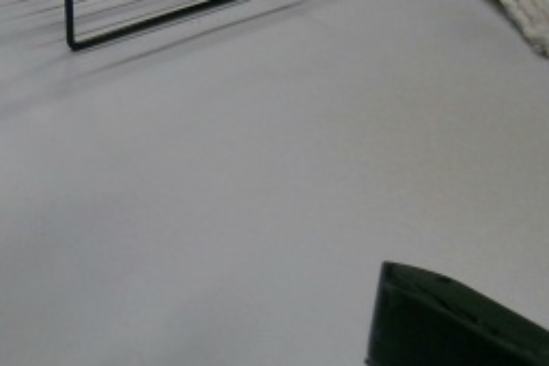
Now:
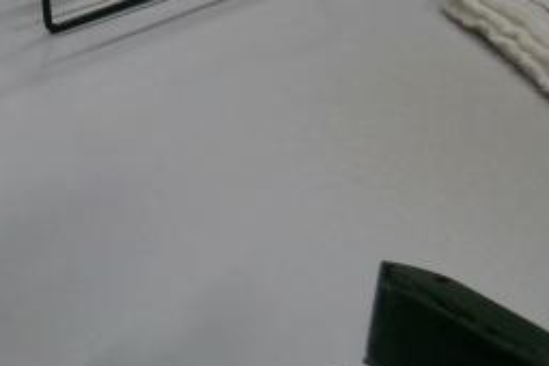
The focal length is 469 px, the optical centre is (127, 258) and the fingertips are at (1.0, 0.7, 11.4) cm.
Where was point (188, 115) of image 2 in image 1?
[203, 128]
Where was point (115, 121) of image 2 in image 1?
[135, 133]
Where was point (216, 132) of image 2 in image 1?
[229, 144]
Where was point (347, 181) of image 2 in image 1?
[354, 190]
